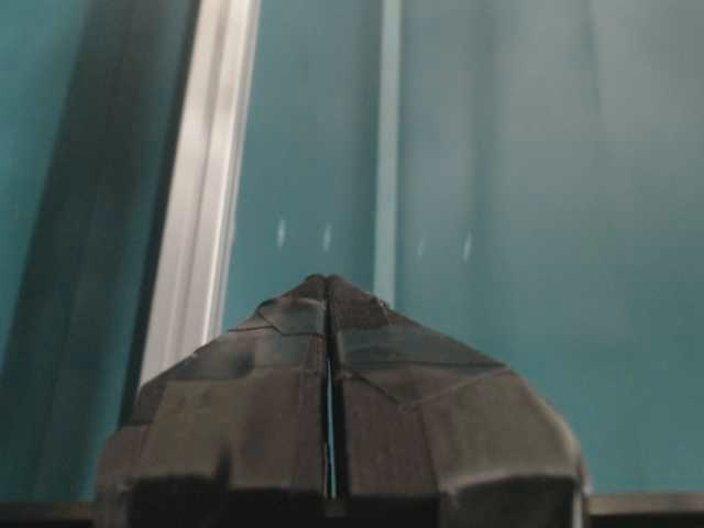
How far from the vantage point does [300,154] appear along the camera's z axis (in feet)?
1.54

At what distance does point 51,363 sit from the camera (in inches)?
16.04

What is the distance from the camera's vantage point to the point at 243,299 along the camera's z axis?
427 millimetres

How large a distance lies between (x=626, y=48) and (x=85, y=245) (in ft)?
1.35

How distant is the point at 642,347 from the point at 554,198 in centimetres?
11.0

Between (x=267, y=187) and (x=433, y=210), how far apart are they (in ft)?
0.36

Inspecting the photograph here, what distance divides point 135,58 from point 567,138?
0.31m

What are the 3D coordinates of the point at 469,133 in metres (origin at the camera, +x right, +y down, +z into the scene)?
(0.089, -0.087, 0.481)

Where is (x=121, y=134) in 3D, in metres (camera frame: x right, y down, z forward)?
(-0.147, -0.084, 0.473)

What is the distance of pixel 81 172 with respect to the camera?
46.0cm

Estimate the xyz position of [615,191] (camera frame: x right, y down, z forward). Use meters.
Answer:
(0.183, -0.045, 0.464)

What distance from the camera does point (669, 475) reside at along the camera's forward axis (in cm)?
38.2

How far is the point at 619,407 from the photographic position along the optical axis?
39.8cm

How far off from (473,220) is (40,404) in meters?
0.28

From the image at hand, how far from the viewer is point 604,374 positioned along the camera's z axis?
1.333 ft

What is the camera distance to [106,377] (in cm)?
40.5

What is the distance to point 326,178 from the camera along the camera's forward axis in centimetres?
46.3

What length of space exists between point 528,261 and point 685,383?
0.376ft
